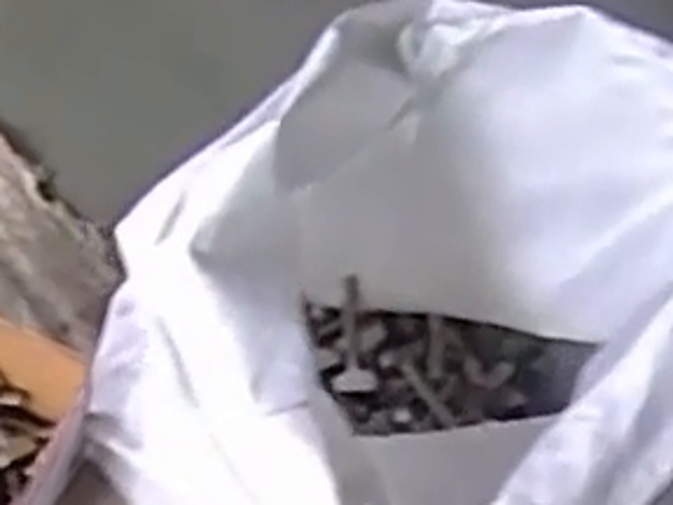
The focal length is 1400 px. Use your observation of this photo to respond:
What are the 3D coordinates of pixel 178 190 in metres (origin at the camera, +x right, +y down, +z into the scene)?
(-0.062, -0.025, 0.551)

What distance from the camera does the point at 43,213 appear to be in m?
0.839

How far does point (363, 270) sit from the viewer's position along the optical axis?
707 millimetres

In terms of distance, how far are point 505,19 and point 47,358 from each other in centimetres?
27.4

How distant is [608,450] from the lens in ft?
1.654

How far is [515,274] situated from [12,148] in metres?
0.362

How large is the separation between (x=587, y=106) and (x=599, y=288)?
0.081m

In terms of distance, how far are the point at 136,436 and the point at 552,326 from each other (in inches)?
7.94

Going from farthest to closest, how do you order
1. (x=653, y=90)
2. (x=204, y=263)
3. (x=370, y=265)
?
(x=370, y=265)
(x=653, y=90)
(x=204, y=263)

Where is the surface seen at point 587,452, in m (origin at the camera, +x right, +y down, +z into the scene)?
(0.088, 0.070, 0.506)

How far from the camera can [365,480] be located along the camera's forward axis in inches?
20.43

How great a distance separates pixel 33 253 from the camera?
0.819 metres

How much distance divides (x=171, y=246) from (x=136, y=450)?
6.72 inches

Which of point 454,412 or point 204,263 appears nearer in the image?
point 204,263

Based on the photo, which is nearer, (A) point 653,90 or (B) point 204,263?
(B) point 204,263

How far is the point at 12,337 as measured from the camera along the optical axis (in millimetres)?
689

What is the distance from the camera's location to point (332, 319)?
2.394 ft

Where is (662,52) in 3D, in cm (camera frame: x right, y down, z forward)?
(13.0, -8.1, 58.4)

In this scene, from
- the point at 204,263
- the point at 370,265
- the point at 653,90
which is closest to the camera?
the point at 204,263

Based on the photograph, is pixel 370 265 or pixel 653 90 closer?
pixel 653 90

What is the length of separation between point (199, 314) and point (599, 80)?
210mm

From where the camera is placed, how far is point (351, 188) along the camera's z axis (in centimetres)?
65.7

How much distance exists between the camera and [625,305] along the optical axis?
2.117ft
